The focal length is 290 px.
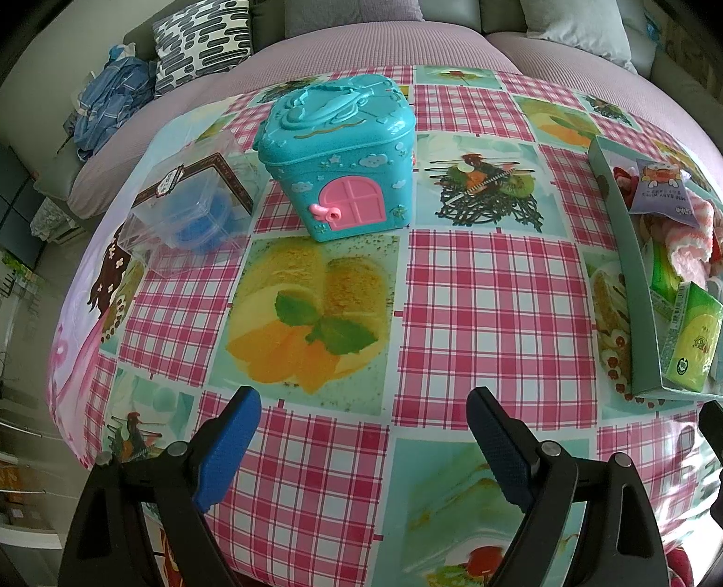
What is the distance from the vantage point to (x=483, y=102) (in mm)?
256

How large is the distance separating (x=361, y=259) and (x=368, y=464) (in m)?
0.12

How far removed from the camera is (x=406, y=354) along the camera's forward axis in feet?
0.49

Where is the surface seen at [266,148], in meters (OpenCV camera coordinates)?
(-0.046, -0.072, 0.123)

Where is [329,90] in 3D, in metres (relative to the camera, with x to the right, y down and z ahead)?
(-0.018, -0.117, 0.134)

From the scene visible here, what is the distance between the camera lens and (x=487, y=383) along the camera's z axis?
0.445 ft

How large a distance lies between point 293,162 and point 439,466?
164mm

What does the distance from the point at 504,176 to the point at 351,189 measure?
0.14 m

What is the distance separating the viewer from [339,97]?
0.402 ft

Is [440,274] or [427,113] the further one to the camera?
[427,113]

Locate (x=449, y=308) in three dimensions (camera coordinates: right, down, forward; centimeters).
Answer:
(5.1, 0.8, 15.9)

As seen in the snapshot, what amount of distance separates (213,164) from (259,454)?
0.628 ft

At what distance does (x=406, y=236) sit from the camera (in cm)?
18.6

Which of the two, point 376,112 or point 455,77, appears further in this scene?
point 455,77

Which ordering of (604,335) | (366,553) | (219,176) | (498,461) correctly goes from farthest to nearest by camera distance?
(219,176), (604,335), (366,553), (498,461)

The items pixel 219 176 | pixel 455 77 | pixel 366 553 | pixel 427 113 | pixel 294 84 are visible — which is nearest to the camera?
pixel 366 553

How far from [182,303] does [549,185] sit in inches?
12.39

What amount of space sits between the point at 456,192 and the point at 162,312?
25.6 cm

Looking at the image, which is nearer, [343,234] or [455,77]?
[343,234]

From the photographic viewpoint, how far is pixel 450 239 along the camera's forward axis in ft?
0.59

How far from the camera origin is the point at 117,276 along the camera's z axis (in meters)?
0.23

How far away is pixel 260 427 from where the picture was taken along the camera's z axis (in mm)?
143

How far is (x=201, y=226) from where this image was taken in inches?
7.27
